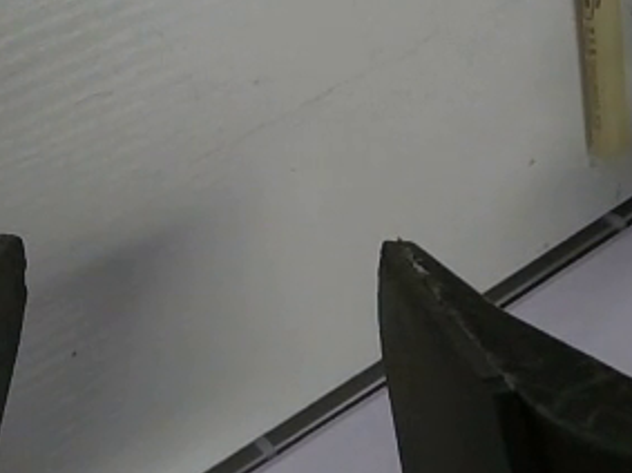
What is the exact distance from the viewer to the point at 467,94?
10.53 inches

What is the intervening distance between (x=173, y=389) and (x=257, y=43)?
0.327 ft

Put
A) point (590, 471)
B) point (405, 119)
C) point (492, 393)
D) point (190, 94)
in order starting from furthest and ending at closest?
point (405, 119) → point (190, 94) → point (492, 393) → point (590, 471)

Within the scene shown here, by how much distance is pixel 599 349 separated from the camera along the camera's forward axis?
343 millimetres

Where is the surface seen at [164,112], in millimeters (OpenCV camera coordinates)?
(-38, -31, 217)

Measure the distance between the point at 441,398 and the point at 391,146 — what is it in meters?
0.16

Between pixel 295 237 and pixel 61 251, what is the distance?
69mm

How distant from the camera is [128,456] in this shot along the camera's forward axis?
9.82 inches

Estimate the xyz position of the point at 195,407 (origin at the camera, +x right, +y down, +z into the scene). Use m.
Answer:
(-0.035, 0.049, 0.256)

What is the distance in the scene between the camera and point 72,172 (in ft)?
0.69

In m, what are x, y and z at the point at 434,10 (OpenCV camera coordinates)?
(0.034, -0.065, 0.250)

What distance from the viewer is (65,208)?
21.2 cm

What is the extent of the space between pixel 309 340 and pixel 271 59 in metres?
0.09

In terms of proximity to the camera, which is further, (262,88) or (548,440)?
(262,88)

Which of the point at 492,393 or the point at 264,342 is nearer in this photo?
the point at 492,393

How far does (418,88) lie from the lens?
0.26 m

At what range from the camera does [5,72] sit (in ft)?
0.63

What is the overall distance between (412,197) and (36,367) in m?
0.12

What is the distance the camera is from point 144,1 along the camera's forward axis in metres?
0.20

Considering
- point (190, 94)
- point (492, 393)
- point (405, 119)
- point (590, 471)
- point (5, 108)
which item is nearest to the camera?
point (590, 471)

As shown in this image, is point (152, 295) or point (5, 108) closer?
point (5, 108)

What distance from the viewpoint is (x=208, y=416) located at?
26.0 cm

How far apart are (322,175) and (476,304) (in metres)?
0.14
